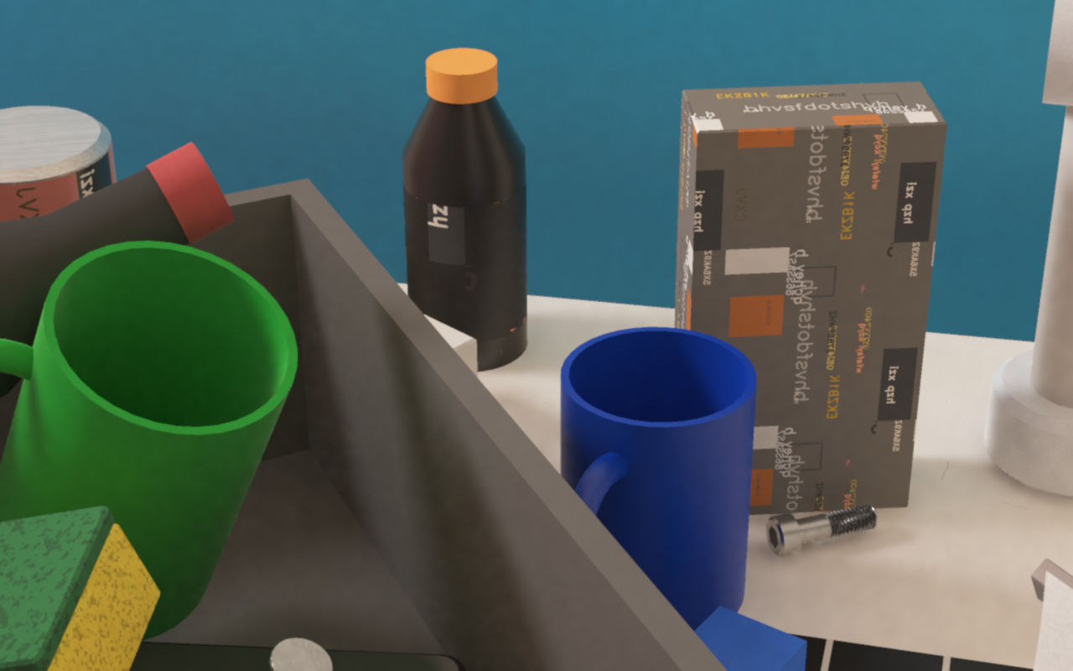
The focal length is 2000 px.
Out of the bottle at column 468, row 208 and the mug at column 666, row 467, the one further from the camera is the bottle.
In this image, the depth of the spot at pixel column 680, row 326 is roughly 30.4 in.
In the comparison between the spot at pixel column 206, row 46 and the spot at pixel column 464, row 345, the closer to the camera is the spot at pixel column 464, row 345.
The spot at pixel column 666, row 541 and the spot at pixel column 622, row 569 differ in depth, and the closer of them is the spot at pixel column 622, row 569.
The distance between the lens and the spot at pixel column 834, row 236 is 28.8 in.
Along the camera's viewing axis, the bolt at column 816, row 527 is 30.1 in out.
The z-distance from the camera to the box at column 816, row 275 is 29.1 in.
